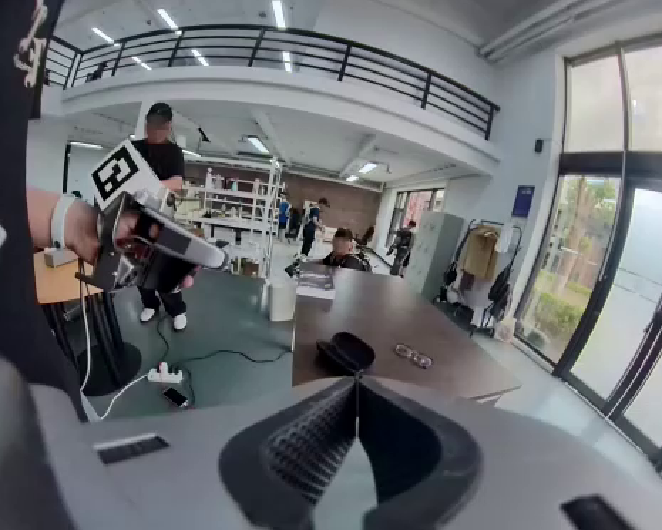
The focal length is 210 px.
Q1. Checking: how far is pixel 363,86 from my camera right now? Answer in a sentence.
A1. Along the camera's viewing axis, pixel 363,86 is 2.59 m out.

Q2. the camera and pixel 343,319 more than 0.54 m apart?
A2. Yes

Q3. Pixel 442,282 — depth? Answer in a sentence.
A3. Measured from the camera, pixel 442,282 is 3.68 m away.

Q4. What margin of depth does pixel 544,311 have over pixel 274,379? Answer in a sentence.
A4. The extra depth of pixel 544,311 over pixel 274,379 is 0.45 m.

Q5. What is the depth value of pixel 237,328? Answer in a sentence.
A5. Pixel 237,328 has a depth from the camera of 2.04 m.

